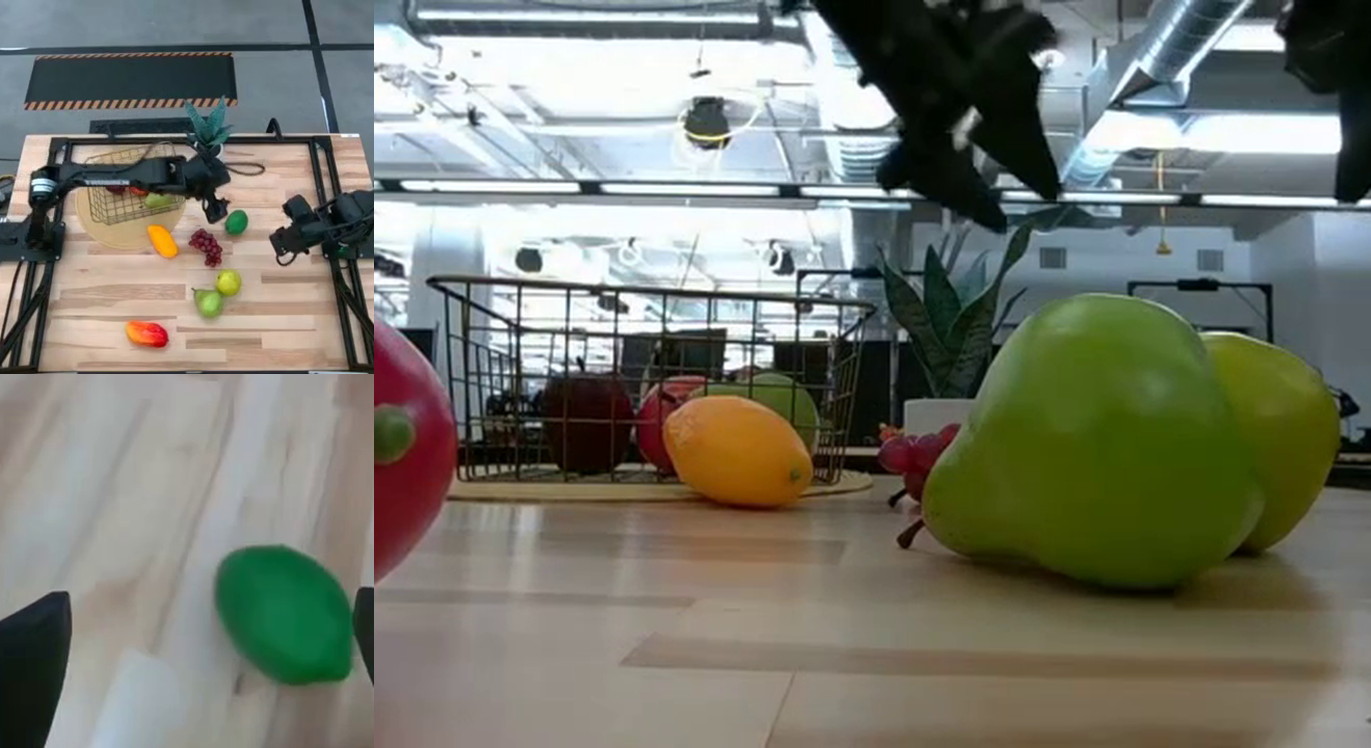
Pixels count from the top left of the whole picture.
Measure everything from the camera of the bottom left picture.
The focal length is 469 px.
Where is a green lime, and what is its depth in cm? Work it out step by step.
Position in the image: (283, 613)
Edge pixels: (280, 544), (287, 683)
Apparent span = √((287 − 280)² + (683 − 544)²) = 139 px
Actual span ≈ 7.5 cm
Distance from the camera = focal length × actual span ÷ apparent span = 469 × 7.5 ÷ 139 = 25.3 cm
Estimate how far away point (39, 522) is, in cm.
32.6
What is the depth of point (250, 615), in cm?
24.3
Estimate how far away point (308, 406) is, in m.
0.362
